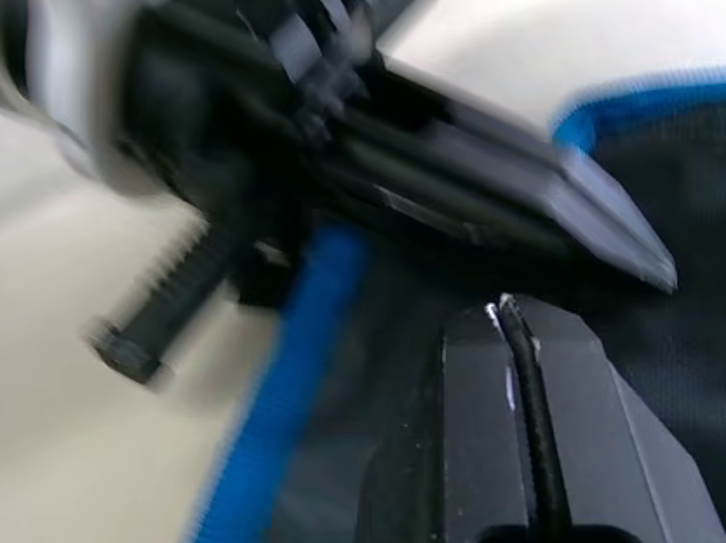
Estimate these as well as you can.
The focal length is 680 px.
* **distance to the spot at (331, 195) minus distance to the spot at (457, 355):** 6 centimeters
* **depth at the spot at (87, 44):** 12 centimeters
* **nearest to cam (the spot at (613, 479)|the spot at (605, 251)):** The spot at (613, 479)
